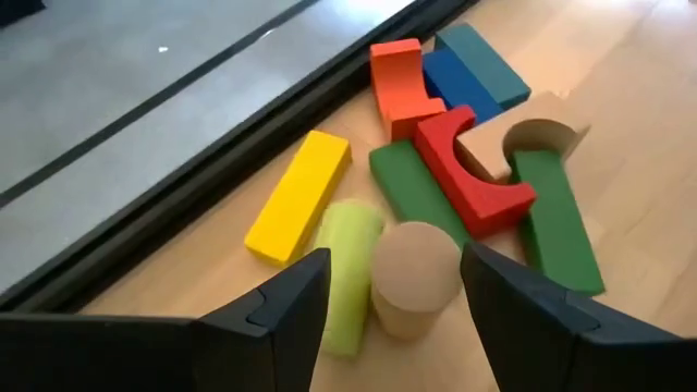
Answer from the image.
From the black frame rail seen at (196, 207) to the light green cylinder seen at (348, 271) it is 10.0 centimetres.
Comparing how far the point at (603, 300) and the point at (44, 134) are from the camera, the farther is the point at (44, 134).
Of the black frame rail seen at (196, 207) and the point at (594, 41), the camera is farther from the point at (594, 41).
